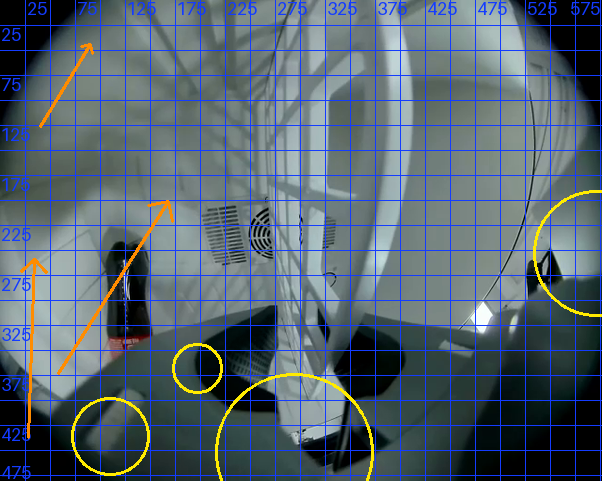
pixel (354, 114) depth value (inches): 5.6
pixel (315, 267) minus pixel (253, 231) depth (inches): -4.3
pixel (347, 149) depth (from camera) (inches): 7.0
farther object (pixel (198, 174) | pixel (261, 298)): pixel (261, 298)
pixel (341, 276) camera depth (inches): 11.4
